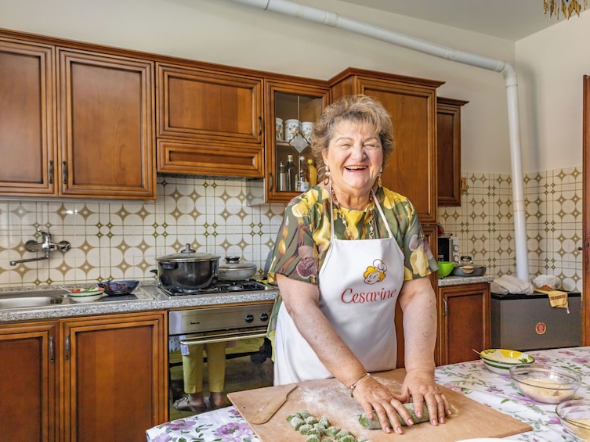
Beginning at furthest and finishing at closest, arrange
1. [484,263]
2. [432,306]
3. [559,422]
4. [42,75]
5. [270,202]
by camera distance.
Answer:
1. [484,263]
2. [270,202]
3. [42,75]
4. [432,306]
5. [559,422]

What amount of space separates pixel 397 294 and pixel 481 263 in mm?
2768

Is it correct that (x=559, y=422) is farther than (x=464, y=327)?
No

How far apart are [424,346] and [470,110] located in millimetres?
3188

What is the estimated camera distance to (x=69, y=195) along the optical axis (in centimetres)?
221

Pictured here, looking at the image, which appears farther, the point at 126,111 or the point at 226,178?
the point at 226,178

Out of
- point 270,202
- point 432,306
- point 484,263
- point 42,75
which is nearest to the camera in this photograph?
point 432,306

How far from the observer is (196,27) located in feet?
9.37

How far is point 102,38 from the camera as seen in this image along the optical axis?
2.62 meters

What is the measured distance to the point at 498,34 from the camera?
395cm

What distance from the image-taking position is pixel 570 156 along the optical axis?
143 inches

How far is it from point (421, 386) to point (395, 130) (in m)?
2.12

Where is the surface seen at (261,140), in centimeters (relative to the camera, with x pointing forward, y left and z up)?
(266, 21, 49)

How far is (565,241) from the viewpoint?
3657 mm

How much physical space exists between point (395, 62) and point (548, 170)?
5.34ft

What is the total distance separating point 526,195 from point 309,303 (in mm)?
3466

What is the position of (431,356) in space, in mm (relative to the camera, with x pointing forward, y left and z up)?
(1183, -365, -363)

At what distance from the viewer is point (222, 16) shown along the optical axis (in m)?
2.93

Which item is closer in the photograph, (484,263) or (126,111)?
(126,111)

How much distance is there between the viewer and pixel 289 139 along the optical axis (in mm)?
2816

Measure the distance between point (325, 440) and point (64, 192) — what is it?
1.93 metres

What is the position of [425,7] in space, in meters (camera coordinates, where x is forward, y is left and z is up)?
(3.43, -1.02, 1.66)

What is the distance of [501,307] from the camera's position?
3157mm
